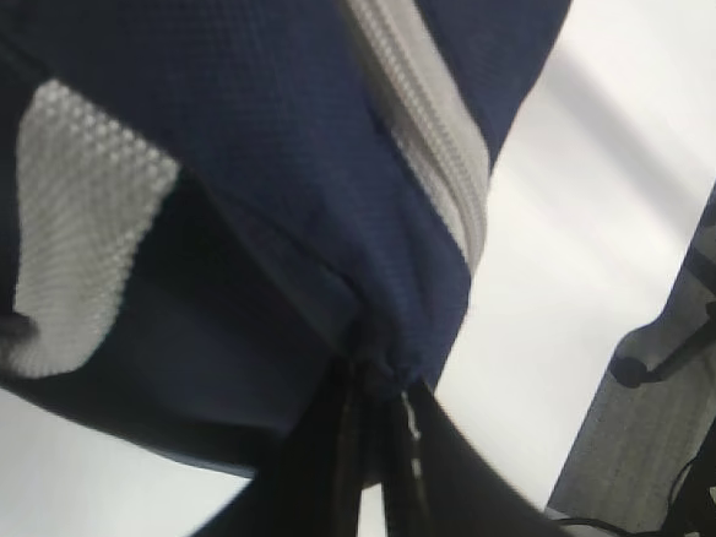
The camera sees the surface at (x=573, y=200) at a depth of 410 mm.
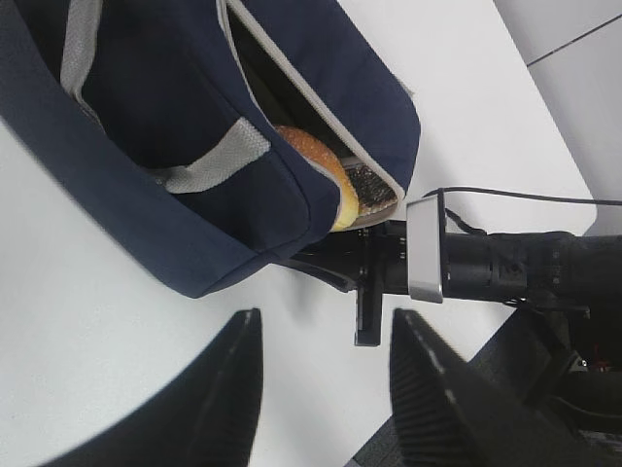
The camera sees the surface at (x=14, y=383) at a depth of 322 mm.
